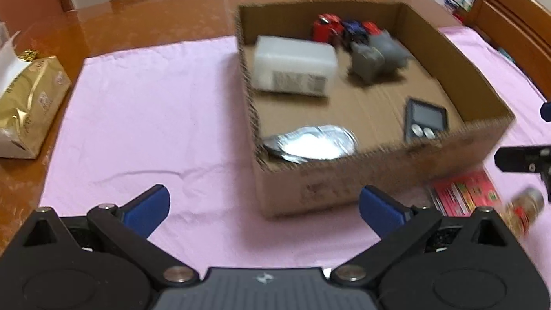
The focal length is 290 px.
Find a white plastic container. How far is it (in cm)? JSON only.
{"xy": [293, 64], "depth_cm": 27.8}
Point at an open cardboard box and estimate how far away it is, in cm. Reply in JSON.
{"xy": [385, 168], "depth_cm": 20.1}
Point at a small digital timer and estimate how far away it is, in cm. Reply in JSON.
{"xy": [425, 119], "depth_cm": 27.1}
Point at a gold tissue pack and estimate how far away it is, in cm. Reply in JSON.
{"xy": [20, 110], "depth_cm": 24.5}
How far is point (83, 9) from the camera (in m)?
0.532
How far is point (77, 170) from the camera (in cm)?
25.5
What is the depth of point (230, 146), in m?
0.280
